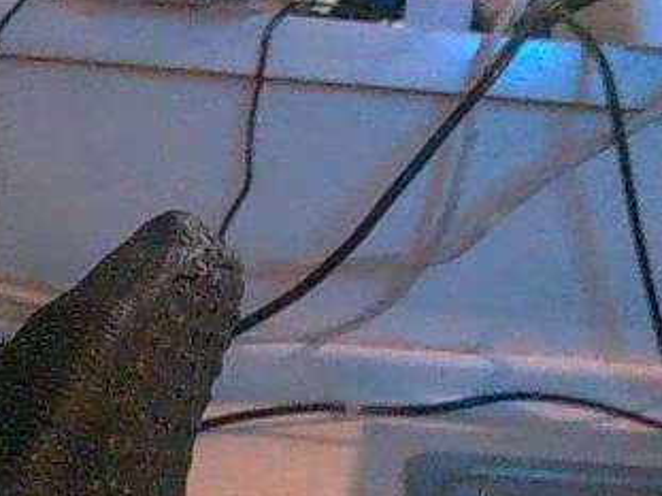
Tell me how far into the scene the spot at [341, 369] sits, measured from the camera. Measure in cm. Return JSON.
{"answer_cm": 52.3}
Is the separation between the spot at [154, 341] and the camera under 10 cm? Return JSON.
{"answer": true}
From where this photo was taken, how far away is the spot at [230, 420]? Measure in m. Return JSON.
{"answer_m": 0.500}
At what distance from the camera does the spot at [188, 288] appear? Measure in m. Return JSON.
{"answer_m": 0.091}
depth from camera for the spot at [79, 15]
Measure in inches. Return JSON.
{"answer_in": 18.9}
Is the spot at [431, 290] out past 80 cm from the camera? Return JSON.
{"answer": false}
